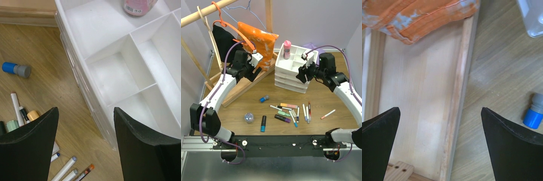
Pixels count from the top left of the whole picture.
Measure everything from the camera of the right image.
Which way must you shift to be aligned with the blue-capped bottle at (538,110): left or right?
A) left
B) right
B
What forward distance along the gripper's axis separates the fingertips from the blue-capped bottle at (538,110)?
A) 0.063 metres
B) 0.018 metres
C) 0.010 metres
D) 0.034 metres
A
